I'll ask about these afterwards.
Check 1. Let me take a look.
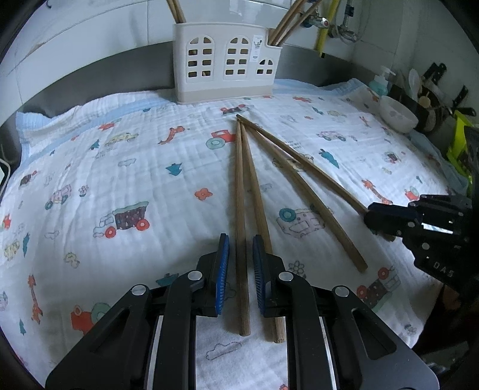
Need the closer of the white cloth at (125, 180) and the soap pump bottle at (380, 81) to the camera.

The white cloth.

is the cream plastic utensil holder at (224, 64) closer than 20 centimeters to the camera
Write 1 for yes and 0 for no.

0

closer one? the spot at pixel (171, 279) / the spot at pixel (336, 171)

The spot at pixel (171, 279).

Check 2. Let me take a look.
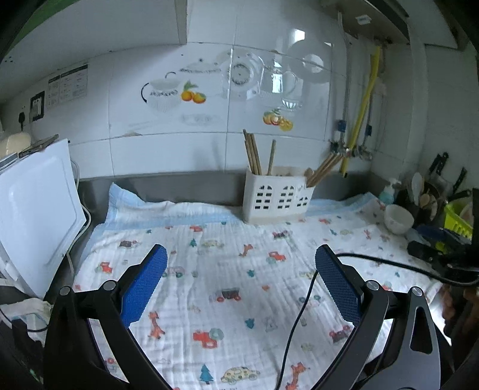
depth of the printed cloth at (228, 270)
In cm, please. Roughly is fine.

34 centimeters.

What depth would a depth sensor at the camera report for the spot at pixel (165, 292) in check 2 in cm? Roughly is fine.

27 centimeters.

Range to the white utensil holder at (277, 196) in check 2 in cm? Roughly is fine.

46 centimeters.

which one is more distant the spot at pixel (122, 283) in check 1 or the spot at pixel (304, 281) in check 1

The spot at pixel (122, 283) in check 1.

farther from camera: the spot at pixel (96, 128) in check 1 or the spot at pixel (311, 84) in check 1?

The spot at pixel (311, 84) in check 1.

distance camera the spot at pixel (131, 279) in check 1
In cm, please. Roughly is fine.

10 centimeters.

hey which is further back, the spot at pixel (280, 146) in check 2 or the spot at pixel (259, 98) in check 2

The spot at pixel (280, 146) in check 2.

